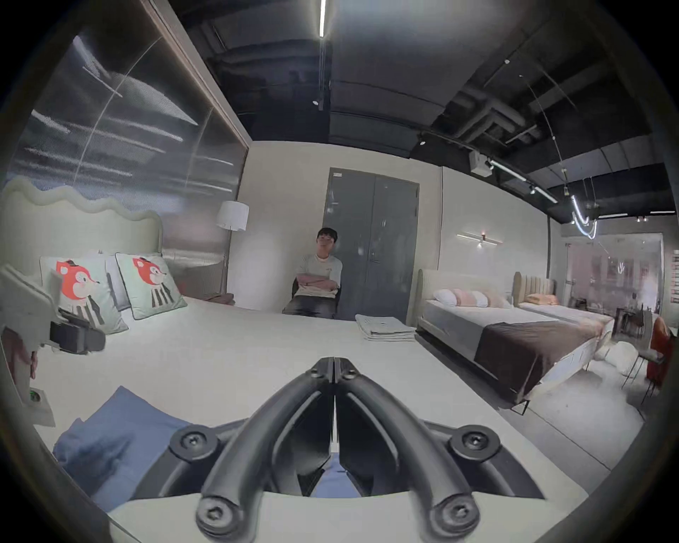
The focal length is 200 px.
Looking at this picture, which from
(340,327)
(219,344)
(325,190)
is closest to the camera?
(219,344)

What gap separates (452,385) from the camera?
562 millimetres

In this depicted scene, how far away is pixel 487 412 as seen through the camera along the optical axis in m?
0.390

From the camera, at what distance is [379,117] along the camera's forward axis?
1.994 metres

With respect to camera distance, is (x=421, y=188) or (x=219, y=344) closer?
(x=219, y=344)

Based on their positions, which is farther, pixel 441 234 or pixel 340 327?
pixel 441 234

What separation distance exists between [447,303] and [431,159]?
7.932ft

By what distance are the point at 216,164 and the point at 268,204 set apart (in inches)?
38.07

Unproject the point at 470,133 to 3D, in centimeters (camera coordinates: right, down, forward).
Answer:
(227.5, -241.7, 243.4)

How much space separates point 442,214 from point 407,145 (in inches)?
48.66

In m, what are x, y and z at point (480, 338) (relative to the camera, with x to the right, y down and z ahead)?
(1.249, 0.583, 1.446)

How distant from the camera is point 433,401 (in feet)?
1.579

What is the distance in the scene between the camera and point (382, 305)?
2954 mm

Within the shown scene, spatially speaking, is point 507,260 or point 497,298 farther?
point 507,260

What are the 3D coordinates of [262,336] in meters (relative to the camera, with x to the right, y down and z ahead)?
(-0.358, 0.295, 0.863)

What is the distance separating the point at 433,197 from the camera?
292.8cm

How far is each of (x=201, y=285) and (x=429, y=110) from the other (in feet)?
11.090

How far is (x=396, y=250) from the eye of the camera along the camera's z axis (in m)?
2.922

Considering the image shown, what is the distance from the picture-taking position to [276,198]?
2723mm

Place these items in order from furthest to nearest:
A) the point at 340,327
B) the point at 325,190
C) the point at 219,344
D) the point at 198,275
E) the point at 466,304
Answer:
the point at 325,190 > the point at 466,304 > the point at 198,275 > the point at 340,327 > the point at 219,344

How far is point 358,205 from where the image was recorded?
2841 millimetres

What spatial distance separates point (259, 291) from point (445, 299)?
2595 mm

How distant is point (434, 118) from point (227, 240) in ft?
10.506
